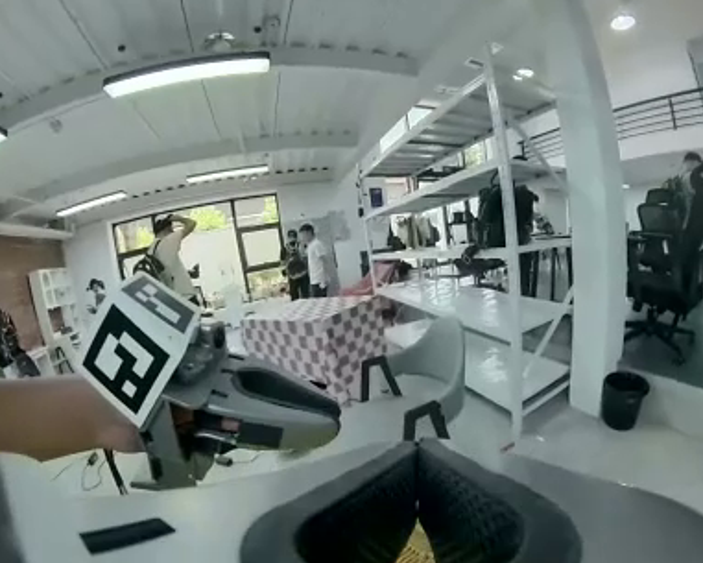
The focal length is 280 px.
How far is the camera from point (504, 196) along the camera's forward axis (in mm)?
1089

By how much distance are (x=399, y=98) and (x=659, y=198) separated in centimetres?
288.4

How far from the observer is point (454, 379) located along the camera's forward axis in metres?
0.84

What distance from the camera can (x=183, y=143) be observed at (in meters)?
3.35

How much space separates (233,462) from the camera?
1.54 metres

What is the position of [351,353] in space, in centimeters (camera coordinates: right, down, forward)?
(-0.9, 44.6, 172.1)

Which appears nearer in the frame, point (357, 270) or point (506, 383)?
point (506, 383)

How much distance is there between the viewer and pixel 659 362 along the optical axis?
921 mm

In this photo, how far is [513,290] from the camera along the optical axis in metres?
1.14

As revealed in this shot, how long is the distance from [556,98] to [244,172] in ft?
12.94

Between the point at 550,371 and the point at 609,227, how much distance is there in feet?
3.23

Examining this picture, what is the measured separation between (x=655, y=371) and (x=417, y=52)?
10.213ft

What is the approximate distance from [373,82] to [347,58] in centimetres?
61.8

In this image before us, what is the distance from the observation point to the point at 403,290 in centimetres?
270.2

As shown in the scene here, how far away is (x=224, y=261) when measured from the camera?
17.102 feet

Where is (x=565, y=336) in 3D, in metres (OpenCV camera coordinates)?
(1.665, 0.429, 1.746)

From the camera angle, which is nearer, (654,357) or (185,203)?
(654,357)

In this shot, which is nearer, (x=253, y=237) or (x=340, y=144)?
(x=340, y=144)

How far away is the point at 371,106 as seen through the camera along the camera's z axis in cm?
326.3

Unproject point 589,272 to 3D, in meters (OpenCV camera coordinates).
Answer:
(1.196, -0.068, 1.092)

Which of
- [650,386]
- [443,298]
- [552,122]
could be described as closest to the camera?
[650,386]

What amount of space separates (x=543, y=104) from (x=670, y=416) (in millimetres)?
1951

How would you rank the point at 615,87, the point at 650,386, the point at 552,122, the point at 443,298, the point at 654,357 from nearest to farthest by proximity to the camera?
the point at 650,386, the point at 654,357, the point at 443,298, the point at 615,87, the point at 552,122
